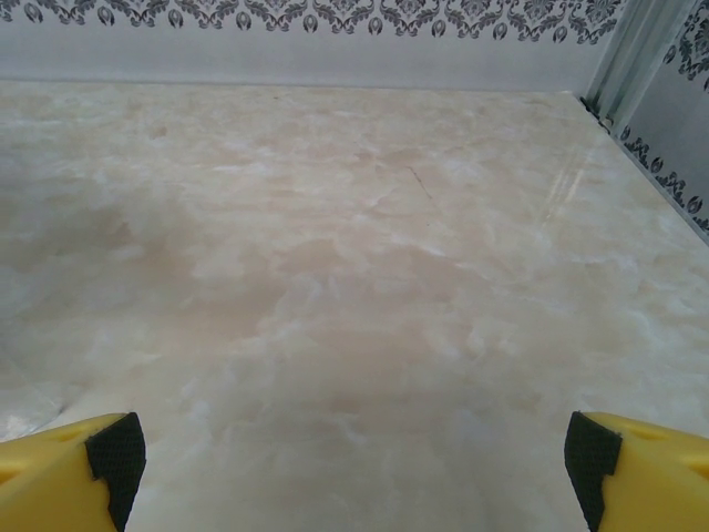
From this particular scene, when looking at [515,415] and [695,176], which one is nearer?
[515,415]

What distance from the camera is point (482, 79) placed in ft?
1.424

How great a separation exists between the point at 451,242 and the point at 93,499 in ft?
0.736

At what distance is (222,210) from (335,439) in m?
0.162

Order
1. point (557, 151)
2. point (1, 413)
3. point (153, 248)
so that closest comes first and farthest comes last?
1. point (1, 413)
2. point (153, 248)
3. point (557, 151)

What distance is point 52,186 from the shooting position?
280 mm

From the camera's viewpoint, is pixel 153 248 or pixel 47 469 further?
pixel 153 248

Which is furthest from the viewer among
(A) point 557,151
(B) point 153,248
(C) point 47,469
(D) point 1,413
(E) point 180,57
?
(E) point 180,57

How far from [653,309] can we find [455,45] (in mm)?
303

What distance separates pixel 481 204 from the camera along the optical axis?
0.293m

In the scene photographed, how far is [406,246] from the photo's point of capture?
0.261 meters

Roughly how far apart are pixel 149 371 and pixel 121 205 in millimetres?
127

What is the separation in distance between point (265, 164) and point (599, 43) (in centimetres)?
35.6

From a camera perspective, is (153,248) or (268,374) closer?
(268,374)

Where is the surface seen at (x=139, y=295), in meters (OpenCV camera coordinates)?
(-0.112, 0.013, 0.224)

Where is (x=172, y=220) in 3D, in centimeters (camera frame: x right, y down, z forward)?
(-11.1, -3.1, 26.5)

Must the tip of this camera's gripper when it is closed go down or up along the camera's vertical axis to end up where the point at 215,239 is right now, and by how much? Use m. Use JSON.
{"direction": "up", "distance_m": 0.053}

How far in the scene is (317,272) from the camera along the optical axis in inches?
9.55

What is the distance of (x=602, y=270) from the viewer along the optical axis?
0.256 meters

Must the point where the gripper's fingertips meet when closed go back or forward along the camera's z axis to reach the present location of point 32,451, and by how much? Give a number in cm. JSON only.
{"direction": "back", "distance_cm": 2.0}

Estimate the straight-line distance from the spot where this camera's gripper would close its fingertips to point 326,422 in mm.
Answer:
97

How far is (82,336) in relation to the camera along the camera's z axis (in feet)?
0.675

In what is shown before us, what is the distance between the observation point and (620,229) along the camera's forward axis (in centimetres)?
28.4

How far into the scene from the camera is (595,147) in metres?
0.354

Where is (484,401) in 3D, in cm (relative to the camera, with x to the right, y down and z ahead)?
(5.8, 5.9, 19.5)

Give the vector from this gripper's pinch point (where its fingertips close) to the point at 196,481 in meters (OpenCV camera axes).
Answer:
(-0.061, 0.045, 0.072)

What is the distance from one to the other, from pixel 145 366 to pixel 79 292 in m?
0.063
